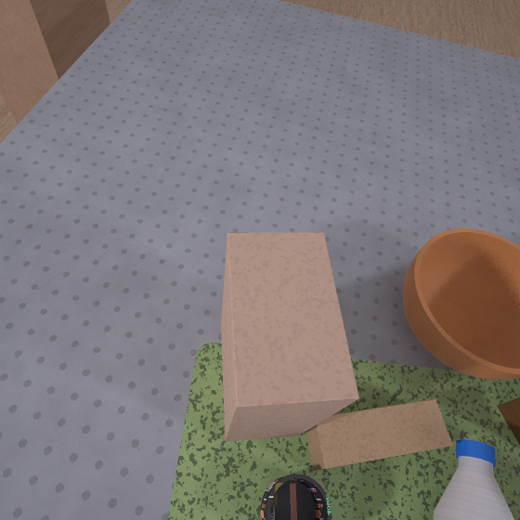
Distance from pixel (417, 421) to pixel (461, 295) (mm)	177
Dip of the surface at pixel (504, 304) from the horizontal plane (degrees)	55
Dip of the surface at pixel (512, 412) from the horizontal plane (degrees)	90
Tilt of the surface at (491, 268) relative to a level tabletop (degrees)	69
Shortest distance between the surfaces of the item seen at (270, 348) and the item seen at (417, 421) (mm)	7
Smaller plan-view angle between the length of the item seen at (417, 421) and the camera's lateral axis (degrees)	9
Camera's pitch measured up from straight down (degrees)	32
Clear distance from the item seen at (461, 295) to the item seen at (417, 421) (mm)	35
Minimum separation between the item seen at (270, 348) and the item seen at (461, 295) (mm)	111
